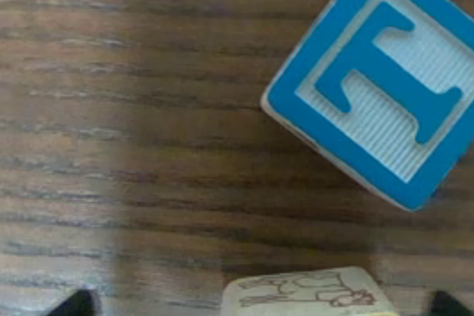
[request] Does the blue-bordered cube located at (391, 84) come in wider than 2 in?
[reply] no
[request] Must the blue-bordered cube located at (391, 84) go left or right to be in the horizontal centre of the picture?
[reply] left
